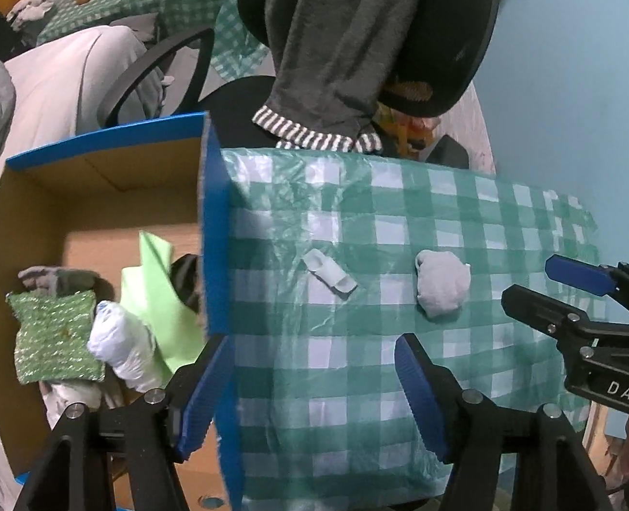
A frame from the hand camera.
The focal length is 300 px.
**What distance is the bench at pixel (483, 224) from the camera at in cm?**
31.3 cm

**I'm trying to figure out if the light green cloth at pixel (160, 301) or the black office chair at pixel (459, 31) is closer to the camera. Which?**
the light green cloth

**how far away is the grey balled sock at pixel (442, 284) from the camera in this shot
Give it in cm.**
25.1 cm

